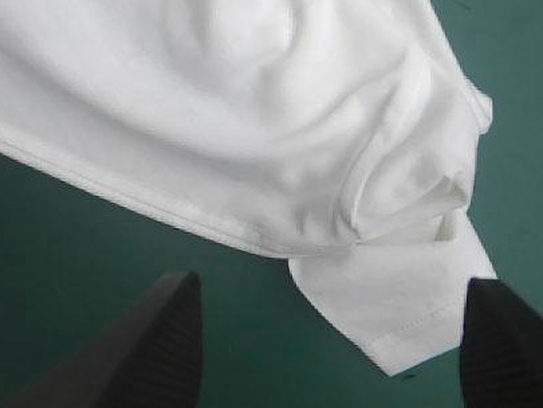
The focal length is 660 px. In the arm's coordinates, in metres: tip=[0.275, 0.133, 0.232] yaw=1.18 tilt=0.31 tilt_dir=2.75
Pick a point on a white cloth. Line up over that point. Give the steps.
White cloth: at (201, 39)
Going straight down, the gripper lands at: (325, 212)
Offset right in the picture ~ -0.049 m
Offset up in the picture ~ 0.066 m
Picture right, in the arm's axes = (cos(yaw), sin(yaw)) = (cos(1.18), sin(1.18)) = (0.381, 0.925)
Picture up, in the arm's axes = (-sin(yaw), cos(yaw)) = (-0.925, 0.381)
Move = offset right * picture right + offset up * picture up = -0.049 * (0.381, 0.925) + 0.066 * (-0.925, 0.381) = (-0.080, -0.020) m
Target = tip + move = (0.275, 0.133) + (-0.080, -0.020) = (0.195, 0.113) m
Length of the move = sqrt((-0.080)**2 + (-0.020)**2) = 0.082 m
Lined up before moving (within 0.02 m)? 0.082 >= 0.02, so no
